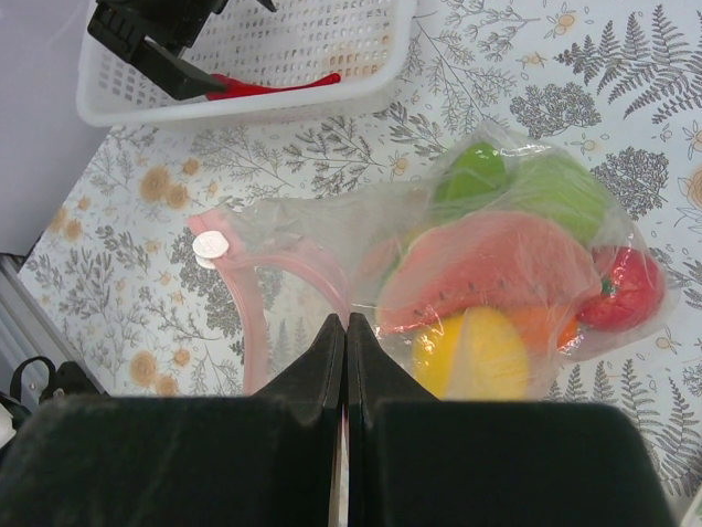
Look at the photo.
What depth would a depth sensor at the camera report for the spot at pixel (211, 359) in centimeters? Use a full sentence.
Judging by eye, the spot at pixel (211, 359) is 46.4 centimetres from the camera.
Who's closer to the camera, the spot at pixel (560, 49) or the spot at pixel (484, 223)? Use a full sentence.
Of the spot at pixel (560, 49) and the spot at pixel (484, 223), nearest the camera position is the spot at pixel (484, 223).
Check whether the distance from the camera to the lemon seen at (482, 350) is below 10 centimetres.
No.
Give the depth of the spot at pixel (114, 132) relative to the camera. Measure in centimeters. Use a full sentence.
The spot at pixel (114, 132) lies at roughly 56.9 centimetres from the camera.
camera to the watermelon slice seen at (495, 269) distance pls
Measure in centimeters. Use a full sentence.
The watermelon slice seen at (495, 269) sits 27.9 centimetres from the camera.
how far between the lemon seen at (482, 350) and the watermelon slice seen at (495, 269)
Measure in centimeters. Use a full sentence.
As the crow flies, the lemon seen at (482, 350) to the watermelon slice seen at (495, 269) is 5.3 centimetres.
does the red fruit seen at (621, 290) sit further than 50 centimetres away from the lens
No.
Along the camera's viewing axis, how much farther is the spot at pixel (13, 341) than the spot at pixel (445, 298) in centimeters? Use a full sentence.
The distance from the camera to the spot at pixel (13, 341) minus the distance to the spot at pixel (445, 298) comes out to 30.0 centimetres.
